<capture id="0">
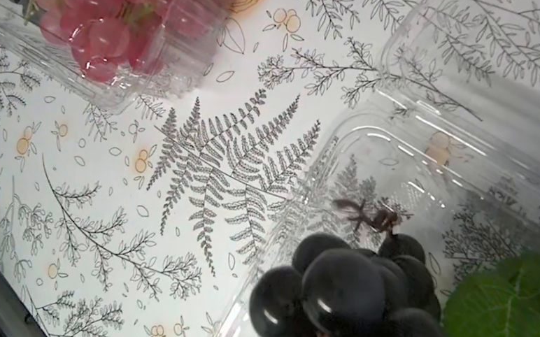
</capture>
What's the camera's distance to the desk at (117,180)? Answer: around 304mm
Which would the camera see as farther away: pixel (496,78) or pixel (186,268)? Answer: pixel (186,268)
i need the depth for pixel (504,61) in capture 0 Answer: around 205mm
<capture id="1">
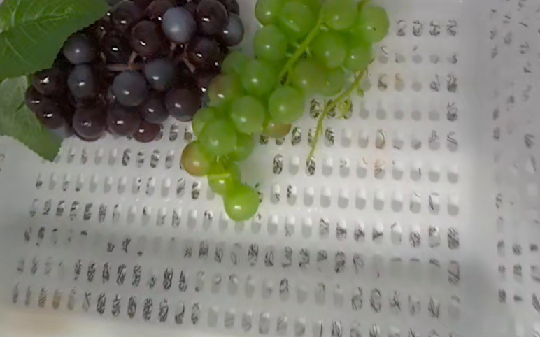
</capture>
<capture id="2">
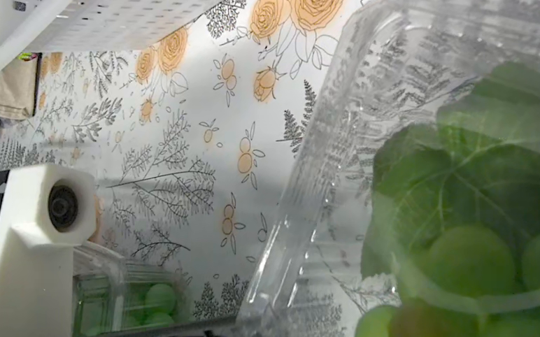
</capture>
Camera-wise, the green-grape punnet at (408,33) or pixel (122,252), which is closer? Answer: the green-grape punnet at (408,33)
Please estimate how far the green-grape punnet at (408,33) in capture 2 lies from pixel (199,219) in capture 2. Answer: around 171mm
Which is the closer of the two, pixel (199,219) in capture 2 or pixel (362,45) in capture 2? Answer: pixel (362,45) in capture 2
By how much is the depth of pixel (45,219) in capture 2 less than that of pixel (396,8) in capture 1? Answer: 82mm
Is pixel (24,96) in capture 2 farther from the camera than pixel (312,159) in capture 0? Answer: yes
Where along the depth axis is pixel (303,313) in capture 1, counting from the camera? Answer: around 251mm
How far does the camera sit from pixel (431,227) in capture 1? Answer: around 245mm
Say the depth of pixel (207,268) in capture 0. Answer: around 265mm
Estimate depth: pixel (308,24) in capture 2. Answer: around 247mm
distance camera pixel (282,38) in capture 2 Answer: around 262mm
